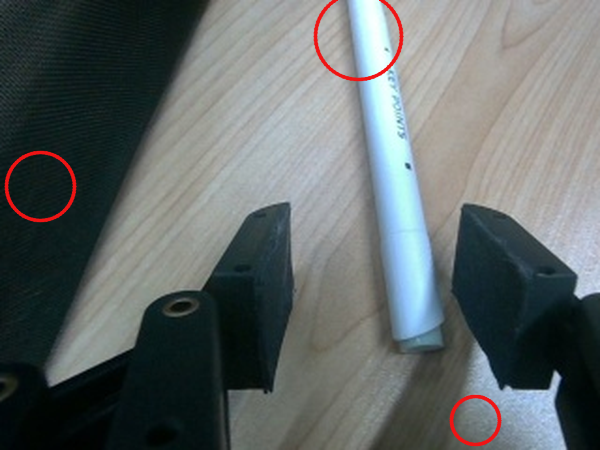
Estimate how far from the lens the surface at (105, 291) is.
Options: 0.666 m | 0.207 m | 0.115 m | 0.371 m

0.115 m

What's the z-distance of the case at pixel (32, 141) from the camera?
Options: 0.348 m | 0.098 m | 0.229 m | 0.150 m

0.098 m

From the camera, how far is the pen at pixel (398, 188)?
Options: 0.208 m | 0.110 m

0.110 m

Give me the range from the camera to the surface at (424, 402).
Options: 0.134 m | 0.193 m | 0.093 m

0.093 m

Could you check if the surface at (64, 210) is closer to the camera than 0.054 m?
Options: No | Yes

No

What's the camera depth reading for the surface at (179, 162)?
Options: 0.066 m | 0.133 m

0.133 m

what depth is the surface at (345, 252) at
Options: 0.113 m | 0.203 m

0.113 m

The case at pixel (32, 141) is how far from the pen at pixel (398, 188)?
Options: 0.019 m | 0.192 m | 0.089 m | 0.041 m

0.089 m

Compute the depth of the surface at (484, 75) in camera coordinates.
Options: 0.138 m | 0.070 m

0.138 m

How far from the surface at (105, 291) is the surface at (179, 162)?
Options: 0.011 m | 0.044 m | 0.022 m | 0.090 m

0.044 m

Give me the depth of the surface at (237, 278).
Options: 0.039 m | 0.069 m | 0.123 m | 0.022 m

0.069 m

